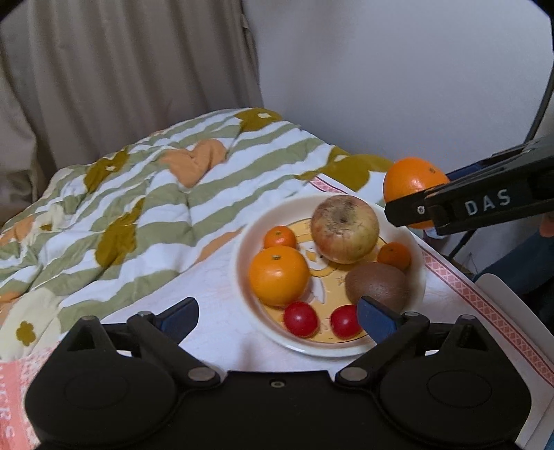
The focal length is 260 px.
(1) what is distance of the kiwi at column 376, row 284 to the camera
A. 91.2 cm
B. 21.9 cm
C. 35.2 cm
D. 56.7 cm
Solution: B
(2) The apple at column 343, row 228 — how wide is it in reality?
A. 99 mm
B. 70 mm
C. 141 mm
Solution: B
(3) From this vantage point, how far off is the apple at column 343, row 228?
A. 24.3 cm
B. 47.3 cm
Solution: A
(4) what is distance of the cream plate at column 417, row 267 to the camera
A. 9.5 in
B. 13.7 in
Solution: A
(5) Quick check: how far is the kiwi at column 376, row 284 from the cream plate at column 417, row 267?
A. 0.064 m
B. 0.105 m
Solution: A
